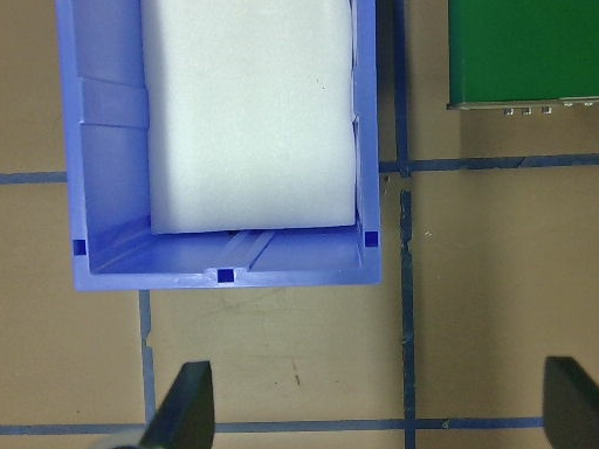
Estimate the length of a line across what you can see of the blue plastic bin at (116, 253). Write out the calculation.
True size: about 19.9 cm
Edge pixels: (63, 93), (374, 87)
Size in pixels = sqrt((374 - 63)^2 + (93 - 87)^2) = 311 px
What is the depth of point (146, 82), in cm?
44.9
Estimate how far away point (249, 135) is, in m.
0.450
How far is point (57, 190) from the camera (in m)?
0.492
